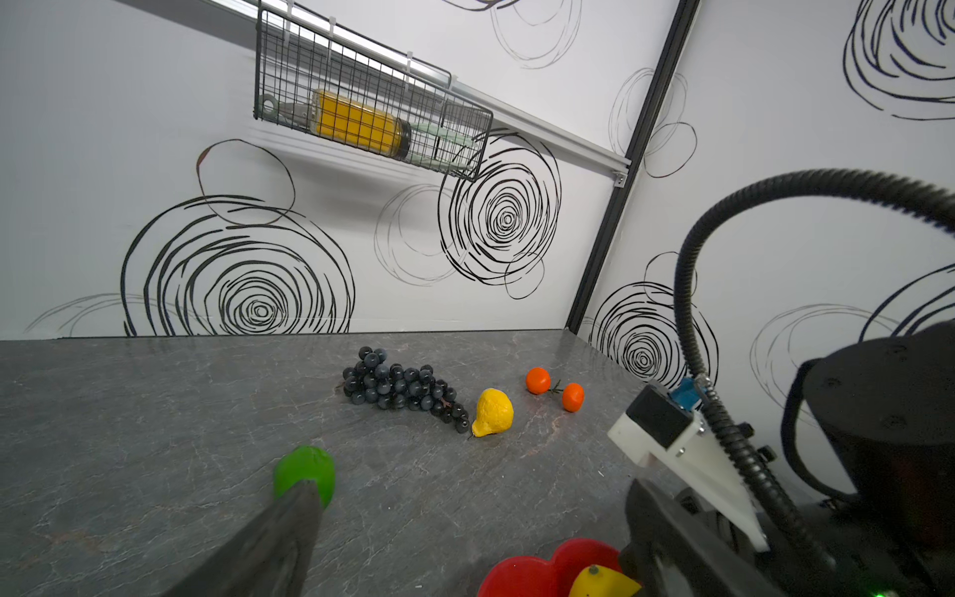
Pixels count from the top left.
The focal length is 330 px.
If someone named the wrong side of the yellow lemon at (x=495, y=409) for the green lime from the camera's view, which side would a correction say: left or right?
left
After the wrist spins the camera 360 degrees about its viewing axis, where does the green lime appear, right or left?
left
